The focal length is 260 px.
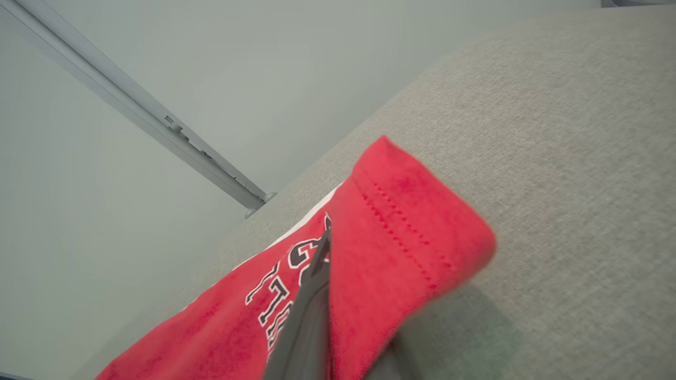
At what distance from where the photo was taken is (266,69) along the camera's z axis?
1.665 ft

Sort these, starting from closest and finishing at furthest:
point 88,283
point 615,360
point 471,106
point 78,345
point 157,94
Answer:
1. point 615,360
2. point 471,106
3. point 157,94
4. point 88,283
5. point 78,345

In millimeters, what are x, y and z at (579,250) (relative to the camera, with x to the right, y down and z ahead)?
(97, 16, 101)

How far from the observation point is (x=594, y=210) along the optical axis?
0.11m

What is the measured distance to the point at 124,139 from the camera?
0.51m

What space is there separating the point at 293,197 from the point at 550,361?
263 mm

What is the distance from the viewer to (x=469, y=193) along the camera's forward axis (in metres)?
0.15

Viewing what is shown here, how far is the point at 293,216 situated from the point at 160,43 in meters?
0.44

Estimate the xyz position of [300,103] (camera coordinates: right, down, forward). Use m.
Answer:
(-0.079, -0.231, 0.555)

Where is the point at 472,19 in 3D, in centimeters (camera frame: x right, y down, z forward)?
(28.5, -40.7, 53.6)

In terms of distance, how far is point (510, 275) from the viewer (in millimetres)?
111

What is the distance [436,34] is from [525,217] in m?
0.57

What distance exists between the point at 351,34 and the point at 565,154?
1.645ft

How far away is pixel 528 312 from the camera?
9.9cm

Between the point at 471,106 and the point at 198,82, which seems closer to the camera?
the point at 471,106

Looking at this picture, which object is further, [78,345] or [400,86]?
[78,345]

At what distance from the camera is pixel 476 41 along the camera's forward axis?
10.58 inches

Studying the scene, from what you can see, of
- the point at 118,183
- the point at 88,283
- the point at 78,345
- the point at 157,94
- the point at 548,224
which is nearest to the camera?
the point at 548,224

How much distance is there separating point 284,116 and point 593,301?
1.863ft

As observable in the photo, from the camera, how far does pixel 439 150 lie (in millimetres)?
188

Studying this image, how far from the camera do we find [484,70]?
0.22 m

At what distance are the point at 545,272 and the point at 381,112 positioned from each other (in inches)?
9.40

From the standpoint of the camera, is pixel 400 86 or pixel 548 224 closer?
pixel 548 224
